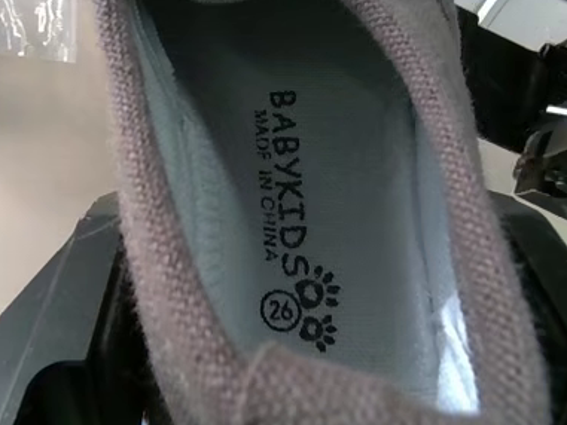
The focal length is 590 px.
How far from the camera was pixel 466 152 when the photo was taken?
64mm

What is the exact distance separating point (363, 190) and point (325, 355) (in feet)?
0.097

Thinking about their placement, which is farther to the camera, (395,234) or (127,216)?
(395,234)

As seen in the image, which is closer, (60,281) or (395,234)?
(60,281)

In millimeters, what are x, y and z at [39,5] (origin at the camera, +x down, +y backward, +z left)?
(-112, -300, 131)

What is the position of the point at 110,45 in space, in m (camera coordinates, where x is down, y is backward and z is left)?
(-0.019, -0.063, 0.019)

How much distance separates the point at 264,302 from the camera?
9.9 cm

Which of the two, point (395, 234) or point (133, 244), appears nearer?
point (133, 244)

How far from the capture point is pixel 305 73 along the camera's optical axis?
0.350 feet

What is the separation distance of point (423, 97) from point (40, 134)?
334mm

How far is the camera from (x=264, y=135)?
10.8 centimetres

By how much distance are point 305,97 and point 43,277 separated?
0.190 feet

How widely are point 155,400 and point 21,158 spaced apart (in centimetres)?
30.3

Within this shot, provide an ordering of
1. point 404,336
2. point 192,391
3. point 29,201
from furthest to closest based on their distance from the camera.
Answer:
point 29,201 → point 404,336 → point 192,391

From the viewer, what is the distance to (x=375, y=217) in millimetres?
104

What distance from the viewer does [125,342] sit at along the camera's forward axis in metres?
0.067

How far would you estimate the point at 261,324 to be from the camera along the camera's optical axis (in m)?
0.097

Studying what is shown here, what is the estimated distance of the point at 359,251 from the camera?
0.104 meters

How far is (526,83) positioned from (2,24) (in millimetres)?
259

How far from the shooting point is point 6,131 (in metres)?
0.341

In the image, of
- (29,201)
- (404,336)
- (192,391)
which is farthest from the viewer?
(29,201)

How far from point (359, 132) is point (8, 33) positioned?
10.13 inches

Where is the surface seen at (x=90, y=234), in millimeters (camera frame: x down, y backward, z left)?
(3, -85, 29)
